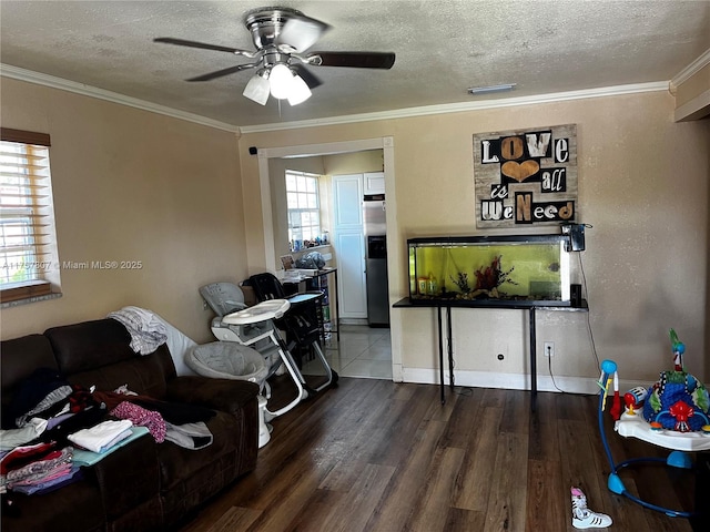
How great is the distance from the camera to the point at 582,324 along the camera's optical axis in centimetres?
395

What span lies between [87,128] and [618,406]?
136 inches

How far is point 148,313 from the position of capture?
322 centimetres

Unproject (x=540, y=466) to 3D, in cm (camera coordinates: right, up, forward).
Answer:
(109, -117, 291)

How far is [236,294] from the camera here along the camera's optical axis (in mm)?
4359

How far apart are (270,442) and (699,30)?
3.43m

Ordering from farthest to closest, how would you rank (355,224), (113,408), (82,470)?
(355,224), (113,408), (82,470)

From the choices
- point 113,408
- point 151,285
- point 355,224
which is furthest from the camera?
point 355,224

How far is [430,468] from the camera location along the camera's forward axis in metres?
2.96

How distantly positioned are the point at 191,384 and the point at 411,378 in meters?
2.06

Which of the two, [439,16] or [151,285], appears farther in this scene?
[151,285]

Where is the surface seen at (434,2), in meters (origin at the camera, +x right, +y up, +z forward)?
(0.33, 1.09, 2.06)

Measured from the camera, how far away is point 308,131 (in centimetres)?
456

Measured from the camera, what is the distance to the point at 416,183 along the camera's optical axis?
4.28m

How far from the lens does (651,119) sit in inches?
144

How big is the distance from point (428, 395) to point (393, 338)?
605 millimetres

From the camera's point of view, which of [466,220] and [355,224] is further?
[355,224]

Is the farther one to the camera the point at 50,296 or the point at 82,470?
the point at 50,296

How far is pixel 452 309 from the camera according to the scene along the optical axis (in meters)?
4.32

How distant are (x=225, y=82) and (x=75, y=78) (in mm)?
850

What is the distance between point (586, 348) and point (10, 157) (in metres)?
4.12

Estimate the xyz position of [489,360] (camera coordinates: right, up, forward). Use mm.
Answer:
(1143, -805, 4230)

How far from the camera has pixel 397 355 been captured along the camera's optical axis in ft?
14.8
